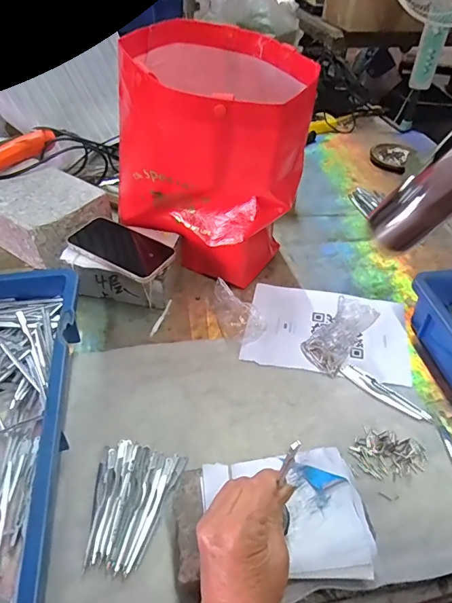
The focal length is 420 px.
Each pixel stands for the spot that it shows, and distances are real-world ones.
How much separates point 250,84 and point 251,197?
0.167 metres

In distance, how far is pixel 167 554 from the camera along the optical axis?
1.214 ft

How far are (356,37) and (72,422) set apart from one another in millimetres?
1471

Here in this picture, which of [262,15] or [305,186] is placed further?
[262,15]

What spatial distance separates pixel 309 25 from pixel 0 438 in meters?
1.607

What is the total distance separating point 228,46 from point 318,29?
41.87 inches

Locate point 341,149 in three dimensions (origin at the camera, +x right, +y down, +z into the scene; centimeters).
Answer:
(26.0, -34.1, 94.3)

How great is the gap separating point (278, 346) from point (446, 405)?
0.205 meters

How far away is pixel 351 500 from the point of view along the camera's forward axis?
0.363 meters

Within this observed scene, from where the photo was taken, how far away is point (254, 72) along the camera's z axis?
570 mm

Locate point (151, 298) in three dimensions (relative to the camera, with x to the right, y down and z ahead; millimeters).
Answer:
(-101, -4, 570)

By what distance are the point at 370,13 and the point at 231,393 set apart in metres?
1.339

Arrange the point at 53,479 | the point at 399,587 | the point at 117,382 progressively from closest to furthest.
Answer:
the point at 399,587, the point at 53,479, the point at 117,382

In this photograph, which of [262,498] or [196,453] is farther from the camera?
[196,453]

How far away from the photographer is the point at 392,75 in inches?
73.54

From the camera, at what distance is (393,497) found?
409mm

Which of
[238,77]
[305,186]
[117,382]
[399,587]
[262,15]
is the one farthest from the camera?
[262,15]

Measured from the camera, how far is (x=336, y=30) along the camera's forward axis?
4.389 feet

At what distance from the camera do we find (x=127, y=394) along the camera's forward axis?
1.594 ft

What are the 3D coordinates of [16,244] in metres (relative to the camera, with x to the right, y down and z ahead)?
(-0.308, -0.084, 0.618)

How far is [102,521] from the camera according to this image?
381 mm

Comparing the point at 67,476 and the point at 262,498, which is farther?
the point at 67,476

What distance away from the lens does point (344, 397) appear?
0.490 metres
